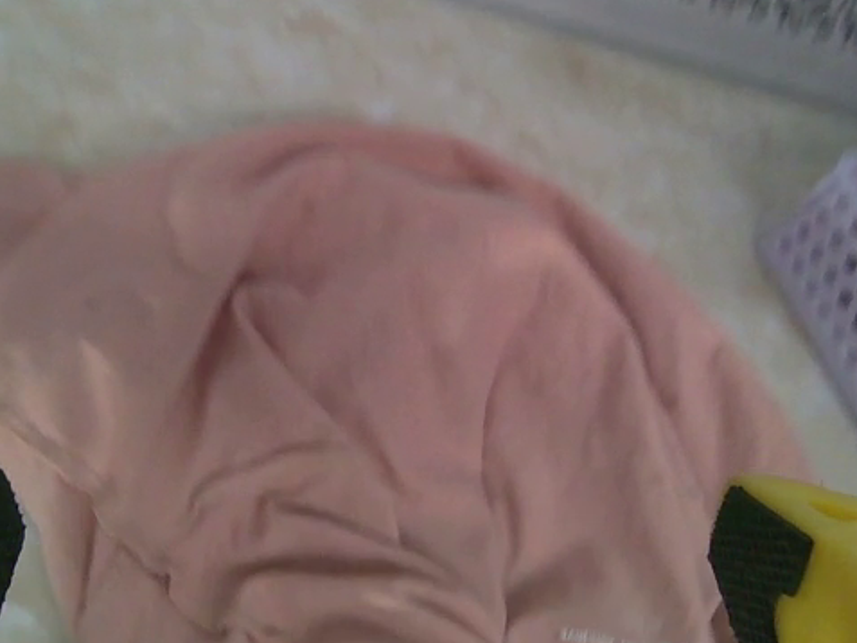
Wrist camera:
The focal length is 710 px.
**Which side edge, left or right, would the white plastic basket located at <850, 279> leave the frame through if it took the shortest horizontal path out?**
right

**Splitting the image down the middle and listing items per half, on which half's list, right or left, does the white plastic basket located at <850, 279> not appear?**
left

